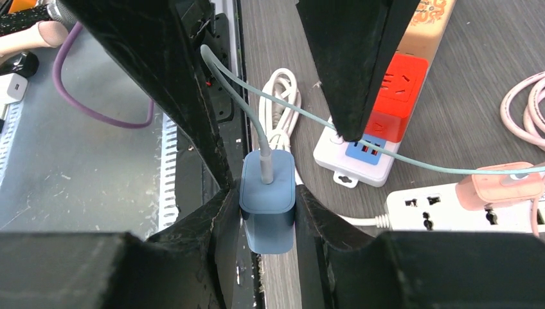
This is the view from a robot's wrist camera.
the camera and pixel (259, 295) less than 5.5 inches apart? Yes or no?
No
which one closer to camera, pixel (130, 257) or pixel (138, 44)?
Pixel (130, 257)
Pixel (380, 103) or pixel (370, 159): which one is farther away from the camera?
Pixel (370, 159)
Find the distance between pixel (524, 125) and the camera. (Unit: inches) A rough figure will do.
Approx. 11 inches
